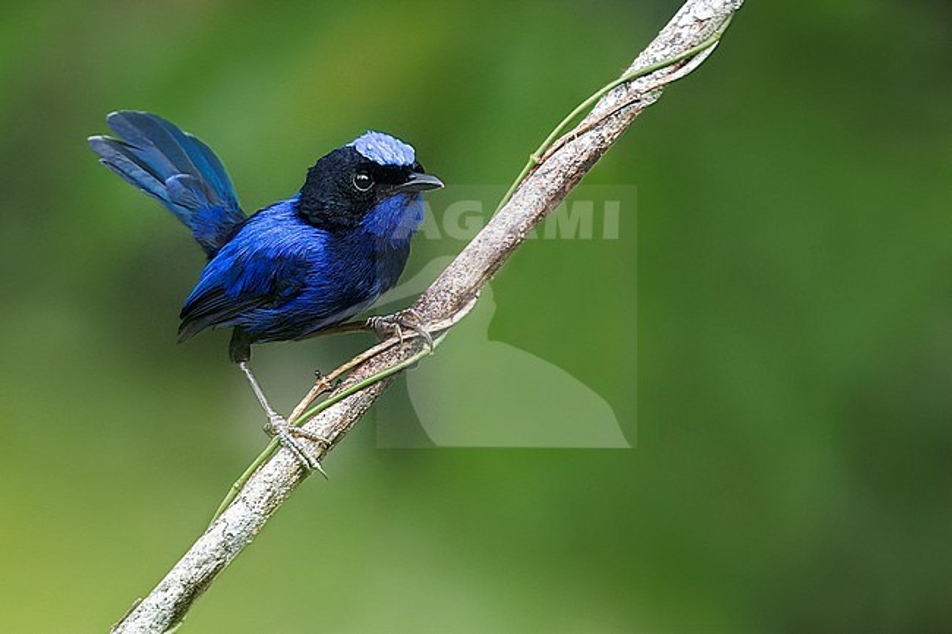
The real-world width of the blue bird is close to 58 mm.
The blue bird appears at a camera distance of 468 mm.
